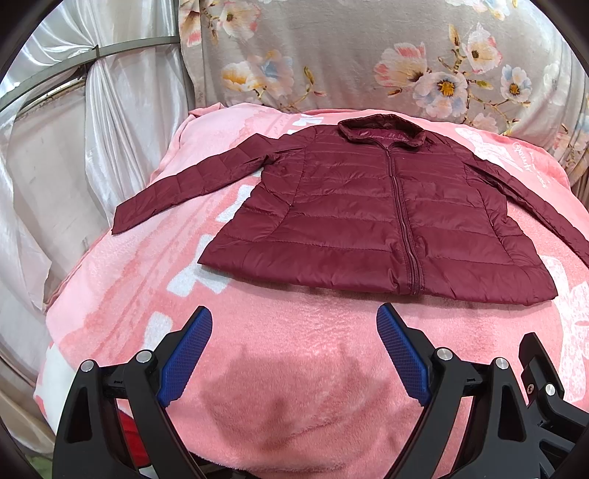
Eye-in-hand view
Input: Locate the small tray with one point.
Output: I don't see any small tray in this image.
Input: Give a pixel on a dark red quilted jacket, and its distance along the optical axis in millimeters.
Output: <368, 217>, 304 millimetres
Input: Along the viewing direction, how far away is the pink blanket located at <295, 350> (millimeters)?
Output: The camera is 212 millimetres from the pink blanket located at <295, 350>.
